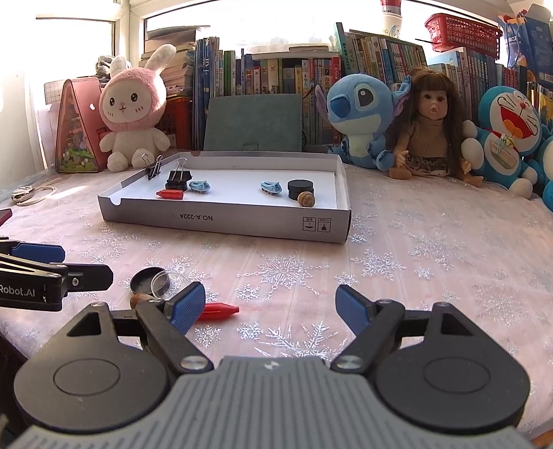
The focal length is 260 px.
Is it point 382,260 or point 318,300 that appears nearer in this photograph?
point 318,300

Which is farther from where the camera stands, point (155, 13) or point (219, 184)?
point (155, 13)

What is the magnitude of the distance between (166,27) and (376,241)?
2.232 feet

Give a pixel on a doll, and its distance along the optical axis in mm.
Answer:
(433, 131), 431 mm

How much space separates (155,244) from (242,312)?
13.0 centimetres

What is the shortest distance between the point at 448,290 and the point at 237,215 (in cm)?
20.3

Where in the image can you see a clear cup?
(168, 282)

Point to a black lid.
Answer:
(147, 280)

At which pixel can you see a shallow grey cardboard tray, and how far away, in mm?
(223, 223), 259 mm

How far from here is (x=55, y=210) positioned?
1.062 feet

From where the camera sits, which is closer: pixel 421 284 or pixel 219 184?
pixel 421 284

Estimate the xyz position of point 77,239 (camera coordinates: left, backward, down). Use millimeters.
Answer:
(237, -250, 19)

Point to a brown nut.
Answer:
(139, 300)

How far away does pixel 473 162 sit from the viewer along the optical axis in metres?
0.402

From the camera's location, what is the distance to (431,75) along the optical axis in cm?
37.7

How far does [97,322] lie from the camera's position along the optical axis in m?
0.073

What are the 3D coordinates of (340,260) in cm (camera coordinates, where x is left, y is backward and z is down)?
(-5.6, -22.7, 3.2)

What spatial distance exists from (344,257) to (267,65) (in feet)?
1.702

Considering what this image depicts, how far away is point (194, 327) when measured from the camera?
0.524 ft

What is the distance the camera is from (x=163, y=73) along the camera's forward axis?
51.9cm

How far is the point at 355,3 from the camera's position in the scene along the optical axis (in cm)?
59.1

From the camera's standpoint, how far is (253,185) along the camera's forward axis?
15.00 inches
